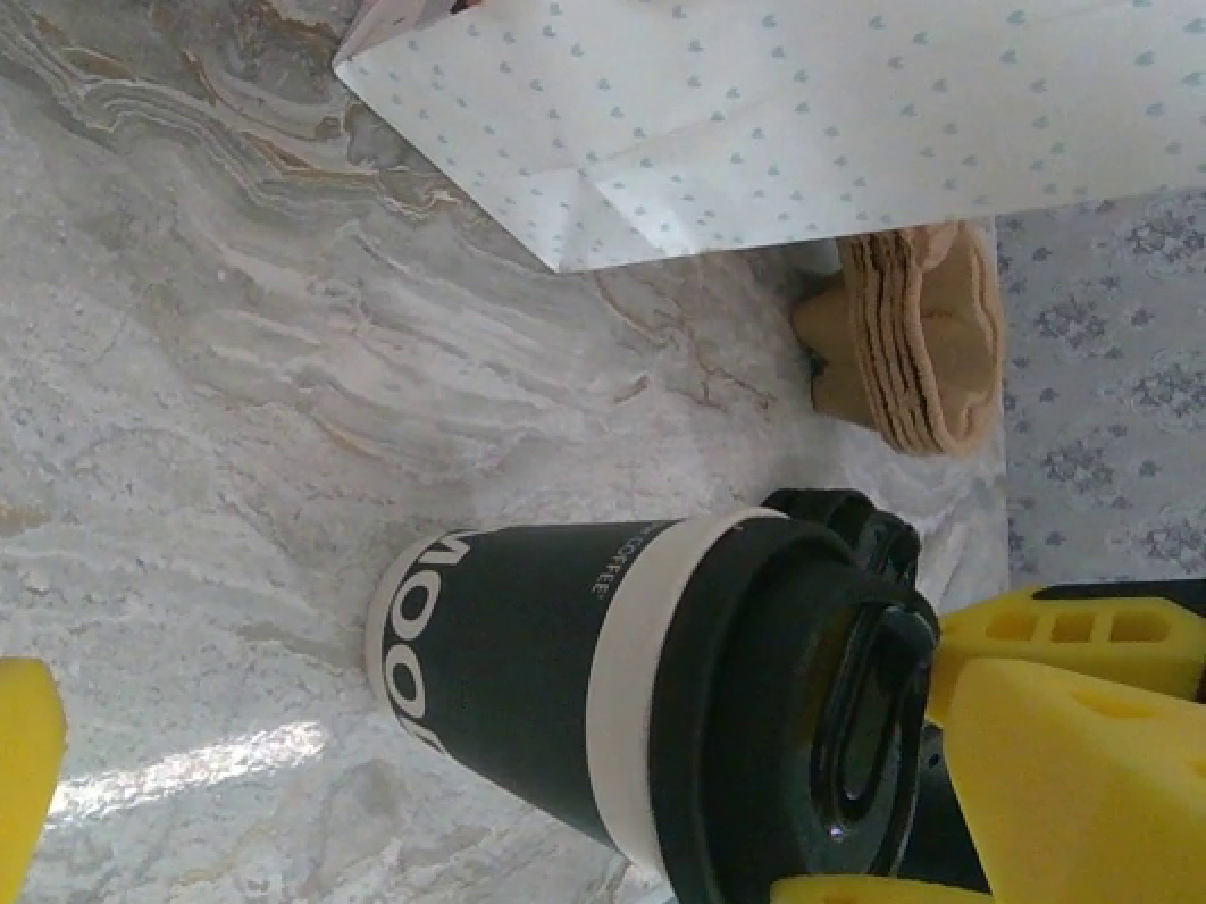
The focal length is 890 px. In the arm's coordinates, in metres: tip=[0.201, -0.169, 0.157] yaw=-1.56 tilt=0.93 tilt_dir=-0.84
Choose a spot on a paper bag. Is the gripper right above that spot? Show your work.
Paper bag: at (843, 55)
Spot straight below the gripper: (36, 583)
Error right in the image: about 0.117 m
Error up in the image: about 0.116 m
Image right, in the arm's axes = (cos(yaw), sin(yaw)) = (cos(-1.56), sin(-1.56)) = (0.011, -1.000)
Image up, in the arm's axes = (-sin(yaw), cos(yaw)) = (1.000, 0.011)
Move = error right * image right + error up * image up = 0.117 * (0.011, -1.000) + 0.116 * (1.000, 0.011) = (0.117, -0.116) m
Target = tip + move = (0.201, -0.169) + (0.117, -0.116) = (0.318, -0.285) m
Length of the move = sqrt(0.117^2 + (-0.116)^2) = 0.165 m
Lined up (within 0.02 m)? 0.165 >= 0.02, so no
